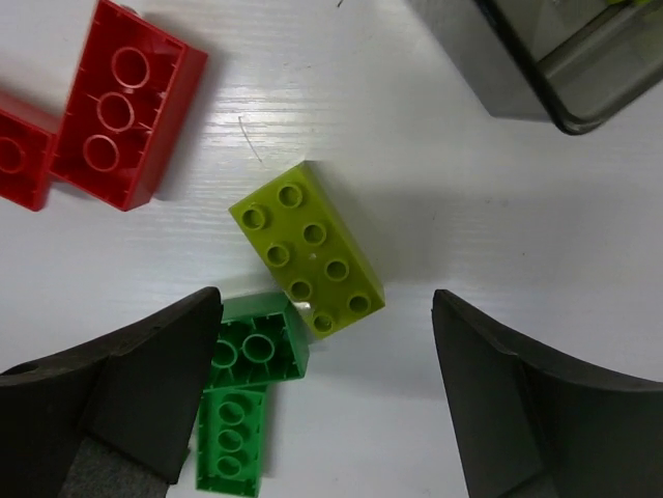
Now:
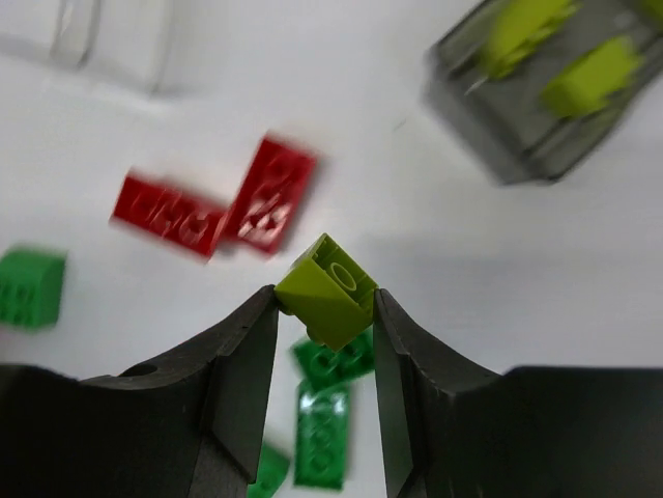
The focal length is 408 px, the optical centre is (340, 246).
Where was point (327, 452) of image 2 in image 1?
[239, 455]
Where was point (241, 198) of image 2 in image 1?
[74, 111]
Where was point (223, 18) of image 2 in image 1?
out of view
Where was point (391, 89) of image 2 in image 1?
out of view
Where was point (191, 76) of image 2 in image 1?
out of view
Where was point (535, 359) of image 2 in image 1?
hidden
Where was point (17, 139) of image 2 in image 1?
out of view
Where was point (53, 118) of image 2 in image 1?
out of view
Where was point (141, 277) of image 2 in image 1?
out of view
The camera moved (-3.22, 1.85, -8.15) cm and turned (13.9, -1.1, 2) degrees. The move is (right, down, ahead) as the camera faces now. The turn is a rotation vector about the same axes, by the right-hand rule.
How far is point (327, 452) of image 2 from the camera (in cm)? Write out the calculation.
Match in image 1: (239, 455)
Lens distortion: small
With the camera's turn undone = (239, 455) rotated by (-13.9, 1.1, -2) degrees = (240, 604)
Disparity in y = 604 - 452 = 152 px
Pixels from centre = 604 - 246 = 358 px
Depth = (focal length × move down - pixels from centre × move ahead) / disparity = (408 × 1.85 - 358 × (-8.15)) / 152 = (754.8 - (-2917.7)) / 152 = 3672.5 / 152 = 24.2 cm
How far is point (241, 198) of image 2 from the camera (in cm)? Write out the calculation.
Match in image 1: (74, 111)
Lens distortion: small
With the camera's turn undone = (74, 111) rotated by (-13.9, 1.1, -2) degrees = (94, 224)
Disparity in x = 94 - 241 = -147 px
Pixels from centre = 94 - 340 = -246 px
Depth = (focal length × move right - pixels from centre × move ahead) / disparity = (408 × (-3.22) - (-246) × (-8.15)) / (-147) = (-1313.76 - 2004.9) / (-147) = -3318.66 / (-147) = 22.6 cm
